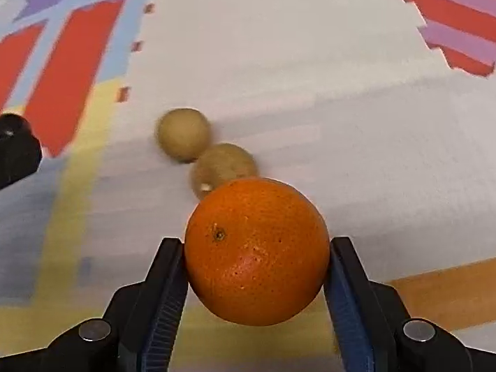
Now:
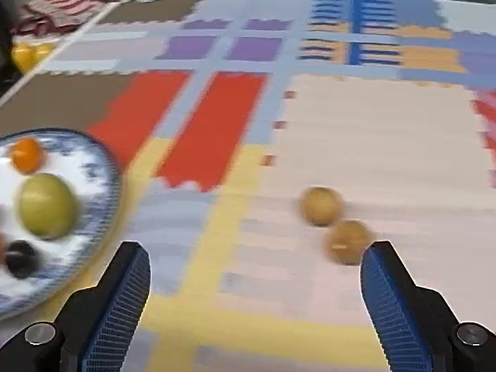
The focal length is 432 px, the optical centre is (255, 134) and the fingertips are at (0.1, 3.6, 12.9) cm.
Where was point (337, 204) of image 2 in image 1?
[205, 126]
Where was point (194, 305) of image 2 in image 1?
[50, 312]
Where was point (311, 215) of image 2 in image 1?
[173, 149]
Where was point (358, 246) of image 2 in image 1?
[230, 178]
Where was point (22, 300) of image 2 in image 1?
out of view
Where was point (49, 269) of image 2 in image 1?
out of view
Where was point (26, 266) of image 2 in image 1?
out of view
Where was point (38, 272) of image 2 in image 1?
out of view
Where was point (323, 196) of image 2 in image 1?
[185, 119]
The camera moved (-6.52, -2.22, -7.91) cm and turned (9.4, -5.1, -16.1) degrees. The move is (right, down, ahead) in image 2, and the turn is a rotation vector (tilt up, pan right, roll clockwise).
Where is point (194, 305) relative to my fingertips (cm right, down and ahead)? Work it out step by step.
Match in image 1: (50, 312)
Lens distortion: too large to triangulate
Estimated depth ≈ 24.7 cm
Right of the camera ≈ -3.7 cm
Down from the camera ≈ 10.4 cm
Offset = (right, down, depth) − fingertips = (-3.7, 10.4, 24.7) − (0.1, 3.6, 12.9) = (-3.8, 6.8, 11.8) cm
Between the fingers? no
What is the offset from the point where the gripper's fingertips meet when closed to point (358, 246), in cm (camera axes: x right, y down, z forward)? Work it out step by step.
Match in image 1: (230, 178)
Lens distortion: small
Without the rotation = (230, 178) rotated by (-9.4, 5.1, 16.1) degrees = (246, 247)
Parallax in x = 246 − 358 = -112 px
Pixels from centre = 246 − 255 = -9 px
Depth = (focal length × move right − pixels from centre × move ahead) ÷ parallax = (432 × (-6.52) − (-9) × (-7.91)) ÷ (-112) = (-2816.64 − 71.19) ÷ (-112) = -2887.83 ÷ (-112) = 25.8 cm
Right of the camera ≈ 6.4 cm
Down from the camera ≈ 7.0 cm
Offset = (right, down, depth) − fingertips = (6.4, 7.0, 25.8) − (0.1, 3.6, 12.9) = (6.3, 3.4, 12.9) cm
Between the fingers? no
